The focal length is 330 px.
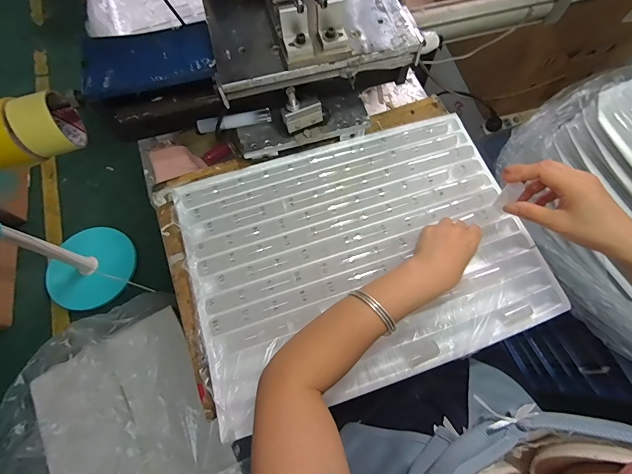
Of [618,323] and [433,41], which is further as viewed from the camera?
[618,323]

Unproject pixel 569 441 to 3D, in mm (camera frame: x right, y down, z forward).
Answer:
(180, 145, 223)

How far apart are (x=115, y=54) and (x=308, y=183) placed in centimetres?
29.8

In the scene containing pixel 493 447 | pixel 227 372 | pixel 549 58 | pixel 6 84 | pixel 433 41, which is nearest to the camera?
pixel 493 447

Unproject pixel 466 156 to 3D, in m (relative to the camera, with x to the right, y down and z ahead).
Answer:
(0.234, -0.124, 0.492)

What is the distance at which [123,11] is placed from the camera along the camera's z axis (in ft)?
3.638

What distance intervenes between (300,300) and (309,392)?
0.156 meters

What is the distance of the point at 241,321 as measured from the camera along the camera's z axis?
0.413 meters

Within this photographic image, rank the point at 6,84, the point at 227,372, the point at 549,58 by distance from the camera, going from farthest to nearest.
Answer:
the point at 6,84
the point at 549,58
the point at 227,372

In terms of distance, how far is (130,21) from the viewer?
3.605 feet

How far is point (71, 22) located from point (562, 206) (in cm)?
224.3

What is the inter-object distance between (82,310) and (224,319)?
920 millimetres

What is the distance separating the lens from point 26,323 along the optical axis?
1.098 metres

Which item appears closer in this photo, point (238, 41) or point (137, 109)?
point (238, 41)

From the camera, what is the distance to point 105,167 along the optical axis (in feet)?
4.198

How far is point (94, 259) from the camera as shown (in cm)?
110.3

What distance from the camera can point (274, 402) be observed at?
27.4 centimetres

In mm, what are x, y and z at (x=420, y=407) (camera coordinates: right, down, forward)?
(131, 212, 402)

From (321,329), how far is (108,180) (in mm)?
1257

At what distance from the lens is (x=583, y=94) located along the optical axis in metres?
0.528

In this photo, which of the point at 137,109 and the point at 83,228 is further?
the point at 83,228

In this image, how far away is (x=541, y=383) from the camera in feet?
2.870

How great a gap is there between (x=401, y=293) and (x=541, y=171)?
0.187 meters
